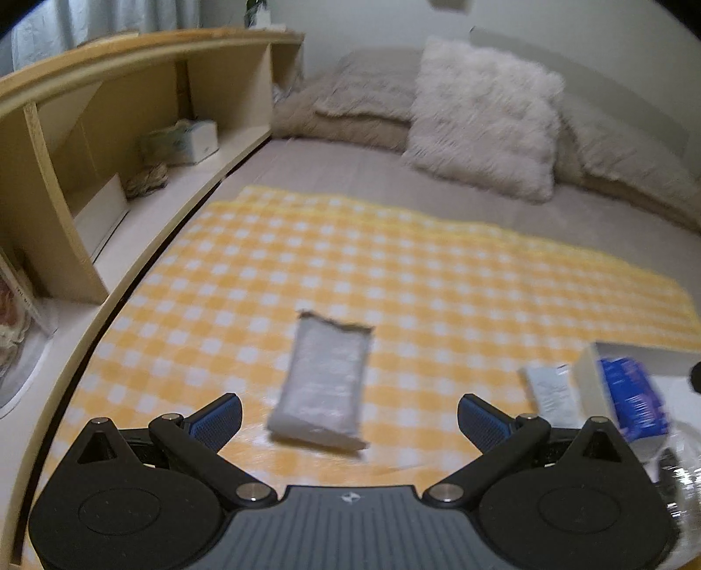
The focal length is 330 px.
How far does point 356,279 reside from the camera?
397 mm

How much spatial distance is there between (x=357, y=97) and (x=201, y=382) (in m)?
0.726

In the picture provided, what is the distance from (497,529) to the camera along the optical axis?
4.6 cm

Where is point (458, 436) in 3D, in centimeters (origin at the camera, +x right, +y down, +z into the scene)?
(9.7, 10.2, 26.7)

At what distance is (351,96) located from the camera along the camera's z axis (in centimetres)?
66.0

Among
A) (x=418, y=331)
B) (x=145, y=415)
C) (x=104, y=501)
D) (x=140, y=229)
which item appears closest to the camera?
(x=104, y=501)

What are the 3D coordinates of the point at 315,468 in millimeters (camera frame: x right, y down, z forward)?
(-26, 114, 235)

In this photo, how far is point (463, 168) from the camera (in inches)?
24.21

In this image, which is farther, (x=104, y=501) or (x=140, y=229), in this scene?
(x=140, y=229)

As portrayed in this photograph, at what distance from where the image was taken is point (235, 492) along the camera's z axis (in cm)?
6.0

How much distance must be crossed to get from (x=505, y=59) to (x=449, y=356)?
2.319 ft

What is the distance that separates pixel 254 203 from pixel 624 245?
778 millimetres

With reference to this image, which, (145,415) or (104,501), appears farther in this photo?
(145,415)

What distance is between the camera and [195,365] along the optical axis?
28.3 cm

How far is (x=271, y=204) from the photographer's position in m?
0.497

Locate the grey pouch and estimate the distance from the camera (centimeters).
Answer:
[324, 382], 26.8 centimeters

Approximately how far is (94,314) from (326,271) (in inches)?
11.31

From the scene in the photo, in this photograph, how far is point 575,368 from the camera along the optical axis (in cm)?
31.2
